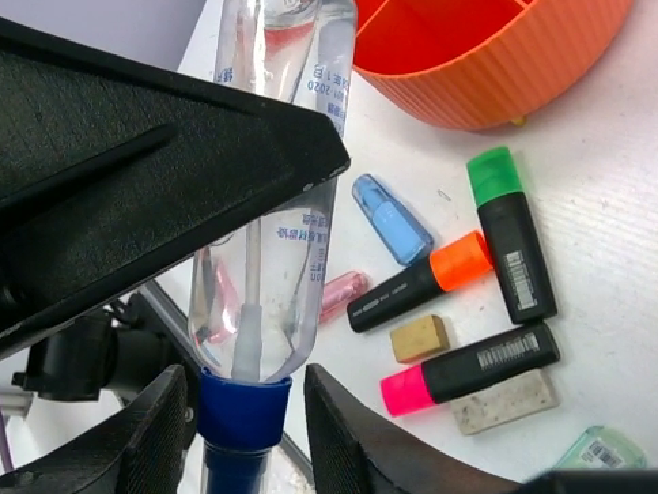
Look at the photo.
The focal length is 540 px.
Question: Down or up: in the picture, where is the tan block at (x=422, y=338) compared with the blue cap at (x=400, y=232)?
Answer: down

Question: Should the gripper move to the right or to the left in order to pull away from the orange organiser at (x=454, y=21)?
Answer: left

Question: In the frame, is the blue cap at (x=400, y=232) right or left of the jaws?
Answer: right

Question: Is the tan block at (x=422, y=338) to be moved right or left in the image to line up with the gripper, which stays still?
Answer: left

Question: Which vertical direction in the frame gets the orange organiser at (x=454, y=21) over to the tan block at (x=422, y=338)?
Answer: down

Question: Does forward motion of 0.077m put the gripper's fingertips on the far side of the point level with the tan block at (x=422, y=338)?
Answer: no

